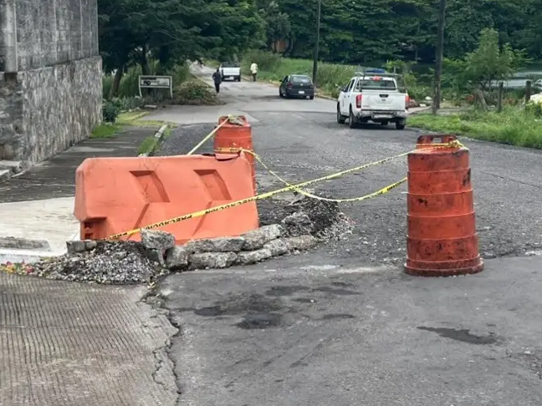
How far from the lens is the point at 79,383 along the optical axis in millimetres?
5746

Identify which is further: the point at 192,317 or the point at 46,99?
the point at 46,99

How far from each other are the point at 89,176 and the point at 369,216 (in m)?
3.78

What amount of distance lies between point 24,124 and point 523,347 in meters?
11.5

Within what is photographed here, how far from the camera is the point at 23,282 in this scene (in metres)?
8.35

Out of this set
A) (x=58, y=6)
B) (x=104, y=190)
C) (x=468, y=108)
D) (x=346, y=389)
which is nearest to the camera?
(x=346, y=389)

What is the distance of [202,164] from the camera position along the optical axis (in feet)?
34.4

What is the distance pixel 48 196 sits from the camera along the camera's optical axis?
13.2 m

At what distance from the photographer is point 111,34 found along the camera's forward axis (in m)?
43.5

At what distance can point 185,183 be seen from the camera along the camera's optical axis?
403 inches

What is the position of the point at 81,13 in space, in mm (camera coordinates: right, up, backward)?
(-4934, 4946, -24941)

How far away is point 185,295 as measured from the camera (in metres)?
8.03

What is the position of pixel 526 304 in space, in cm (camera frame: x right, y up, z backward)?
(200, -80, -727)

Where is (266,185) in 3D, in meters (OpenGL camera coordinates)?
(-0.07, 0.28, -14.95)

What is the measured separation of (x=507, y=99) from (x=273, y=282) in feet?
111

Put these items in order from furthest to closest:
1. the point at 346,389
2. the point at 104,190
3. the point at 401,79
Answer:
the point at 401,79
the point at 104,190
the point at 346,389

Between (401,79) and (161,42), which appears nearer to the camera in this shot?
(161,42)

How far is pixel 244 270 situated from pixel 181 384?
317 cm

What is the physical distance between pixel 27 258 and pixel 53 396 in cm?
366

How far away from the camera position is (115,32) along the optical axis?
4346 cm

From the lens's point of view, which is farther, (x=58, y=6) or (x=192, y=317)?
(x=58, y=6)

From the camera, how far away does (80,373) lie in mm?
5940

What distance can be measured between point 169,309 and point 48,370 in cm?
175
